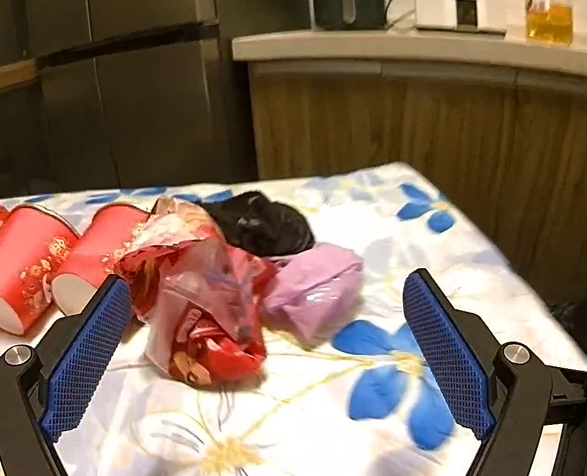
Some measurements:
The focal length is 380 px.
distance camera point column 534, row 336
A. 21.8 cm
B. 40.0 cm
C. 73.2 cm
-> A.
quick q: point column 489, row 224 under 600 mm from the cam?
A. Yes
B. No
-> B.
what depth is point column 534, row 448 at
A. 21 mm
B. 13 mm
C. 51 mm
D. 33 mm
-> C.
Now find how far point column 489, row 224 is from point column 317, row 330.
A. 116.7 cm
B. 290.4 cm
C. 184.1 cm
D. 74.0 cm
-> D.
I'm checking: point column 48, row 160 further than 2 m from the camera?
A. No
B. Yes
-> A.
